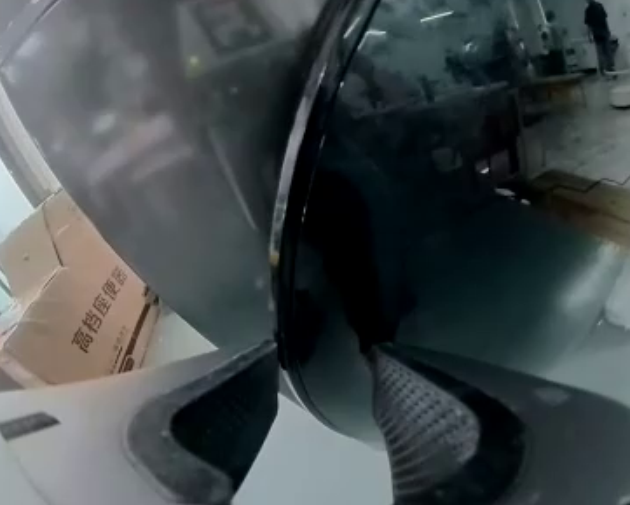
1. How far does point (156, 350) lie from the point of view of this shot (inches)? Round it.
40 inches
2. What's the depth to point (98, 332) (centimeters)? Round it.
84 centimeters
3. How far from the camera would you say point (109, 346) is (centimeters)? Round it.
87 centimeters
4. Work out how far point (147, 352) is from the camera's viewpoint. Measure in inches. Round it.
41 inches
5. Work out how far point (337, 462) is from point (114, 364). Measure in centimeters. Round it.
87 centimeters
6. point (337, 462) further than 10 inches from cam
yes
